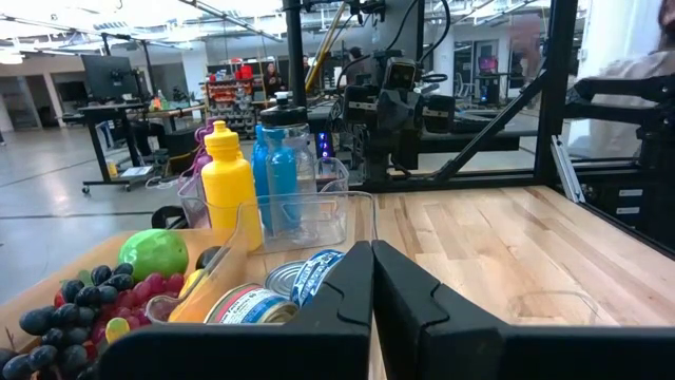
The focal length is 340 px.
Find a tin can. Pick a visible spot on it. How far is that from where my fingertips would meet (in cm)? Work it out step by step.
Where the fingertips would meet: at (372, 252), depth ≈ 11.0 cm
Tin can: at (249, 305), depth ≈ 26.1 cm
Forward = object depth - fingertip depth = 26.1 - 11.0 = 15.1 cm
Right of the fingertips ≈ -8.0 cm
Down from the fingertips ≈ 6.7 cm
Distance = √(forward² + right² + down²) = √(15.1² + (-8.0)² + 6.7²) = 18.4 cm
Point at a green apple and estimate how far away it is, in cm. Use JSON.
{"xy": [153, 249], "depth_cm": 41.0}
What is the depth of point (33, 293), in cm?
34.2
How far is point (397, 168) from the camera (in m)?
0.816
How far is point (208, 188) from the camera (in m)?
0.489
